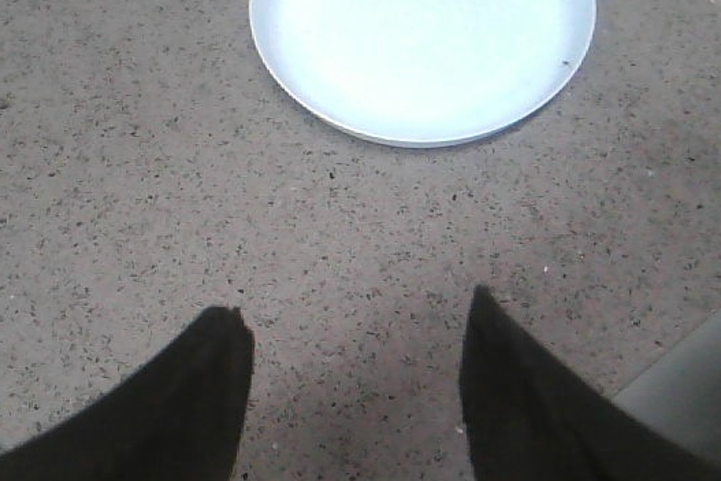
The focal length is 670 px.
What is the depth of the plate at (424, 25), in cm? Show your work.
Physical size ~ 18.0 cm
Opposite edges: (251, 24), (594, 24)
Size in the image = 594 - 251 = 343 px
Depth = focal length * physical size / size in the image = 670 * 18.0 / 343 = 35.2 cm
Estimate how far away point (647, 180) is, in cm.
32.7
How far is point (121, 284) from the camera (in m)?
0.313
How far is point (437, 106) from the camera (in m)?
0.345
